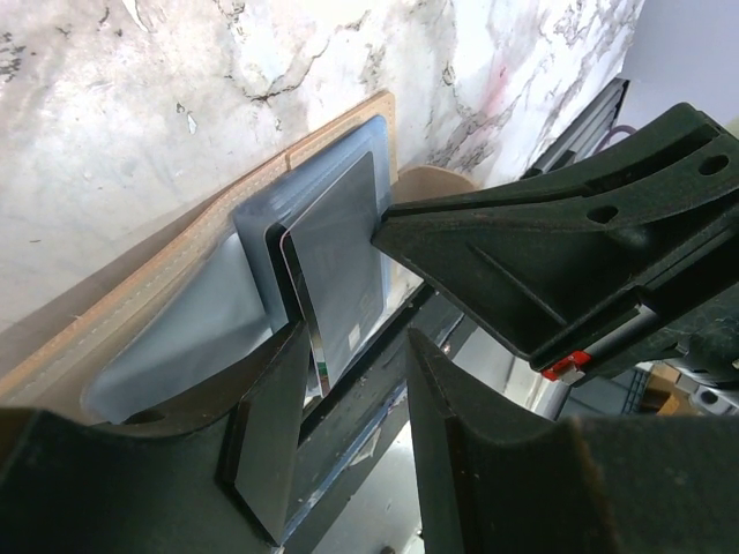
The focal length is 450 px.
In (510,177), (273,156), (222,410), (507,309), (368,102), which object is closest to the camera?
(222,410)

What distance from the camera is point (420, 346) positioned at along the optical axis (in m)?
0.122

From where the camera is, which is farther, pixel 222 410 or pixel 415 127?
pixel 415 127

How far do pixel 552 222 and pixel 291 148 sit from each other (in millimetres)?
89

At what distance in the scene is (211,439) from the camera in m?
0.064

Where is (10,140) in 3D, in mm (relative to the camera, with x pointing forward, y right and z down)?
(81, -65, -26)

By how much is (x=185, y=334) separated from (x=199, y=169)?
46 millimetres

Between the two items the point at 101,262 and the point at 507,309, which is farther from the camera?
the point at 507,309

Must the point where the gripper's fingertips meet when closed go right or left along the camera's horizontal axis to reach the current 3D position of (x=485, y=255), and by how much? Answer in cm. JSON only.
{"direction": "right", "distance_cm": 4.9}

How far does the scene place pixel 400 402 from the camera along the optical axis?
0.334m

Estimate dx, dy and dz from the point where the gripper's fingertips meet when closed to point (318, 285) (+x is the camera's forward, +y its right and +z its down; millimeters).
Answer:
(5, -12, -18)

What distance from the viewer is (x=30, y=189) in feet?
0.283

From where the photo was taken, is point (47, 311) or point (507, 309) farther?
point (507, 309)

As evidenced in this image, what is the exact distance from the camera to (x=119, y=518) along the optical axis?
0.156 feet

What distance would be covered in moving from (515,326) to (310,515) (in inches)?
7.39

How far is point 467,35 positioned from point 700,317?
15.1 centimetres

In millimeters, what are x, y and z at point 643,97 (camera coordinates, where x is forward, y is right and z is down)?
(608, 369, -252)

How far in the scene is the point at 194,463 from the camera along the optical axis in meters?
0.058

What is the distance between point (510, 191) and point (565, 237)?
2.8cm

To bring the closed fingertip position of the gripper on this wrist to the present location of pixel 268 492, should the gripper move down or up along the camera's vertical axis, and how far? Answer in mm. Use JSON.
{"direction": "down", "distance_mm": 27}

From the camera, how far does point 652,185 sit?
0.147 metres

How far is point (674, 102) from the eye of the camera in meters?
0.591

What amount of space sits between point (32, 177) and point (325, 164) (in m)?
0.080

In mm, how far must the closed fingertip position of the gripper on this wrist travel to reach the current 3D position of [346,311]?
32

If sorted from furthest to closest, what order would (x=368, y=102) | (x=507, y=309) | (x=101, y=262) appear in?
(x=507, y=309) > (x=368, y=102) > (x=101, y=262)

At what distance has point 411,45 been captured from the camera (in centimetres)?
17.2

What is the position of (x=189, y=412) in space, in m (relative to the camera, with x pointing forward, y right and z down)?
(0.077, -0.031, 0.022)
